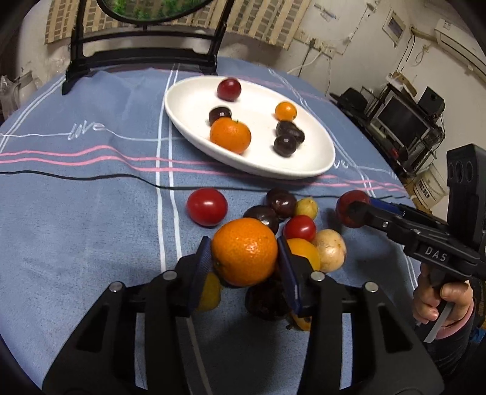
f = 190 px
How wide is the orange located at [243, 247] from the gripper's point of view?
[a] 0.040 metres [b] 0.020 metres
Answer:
[a] 0.040 metres
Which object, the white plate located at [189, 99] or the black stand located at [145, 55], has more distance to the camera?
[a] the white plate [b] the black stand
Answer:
[b] the black stand
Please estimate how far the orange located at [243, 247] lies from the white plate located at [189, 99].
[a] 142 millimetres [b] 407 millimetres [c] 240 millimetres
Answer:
[c] 240 millimetres
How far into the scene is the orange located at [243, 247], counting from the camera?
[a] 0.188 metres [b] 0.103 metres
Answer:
[b] 0.103 metres
